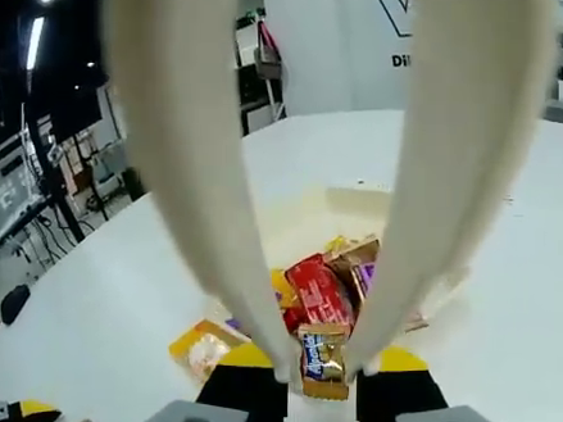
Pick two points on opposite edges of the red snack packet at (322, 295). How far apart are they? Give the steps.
Real size: about 2.7 cm
Edge pixels: (302, 306), (340, 287)
Size in pixels = sqrt((340 - 302)^2 + (306 - 287)^2) = 42 px
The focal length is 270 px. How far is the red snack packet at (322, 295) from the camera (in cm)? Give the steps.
Distance from the camera = focal length * real size / size in pixels = 270 * 2.7 / 42 = 17.4 cm
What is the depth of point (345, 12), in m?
1.89
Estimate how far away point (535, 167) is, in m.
0.33
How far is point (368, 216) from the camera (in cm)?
28.7
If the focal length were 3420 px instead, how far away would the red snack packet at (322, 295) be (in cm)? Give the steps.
Distance from the camera = focal length * real size / size in pixels = 3420 * 2.7 / 42 = 219.9 cm
